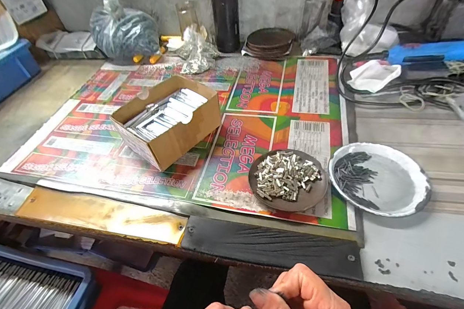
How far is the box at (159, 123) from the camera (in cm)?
42.5
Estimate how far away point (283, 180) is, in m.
0.34
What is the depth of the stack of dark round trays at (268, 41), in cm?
59.5
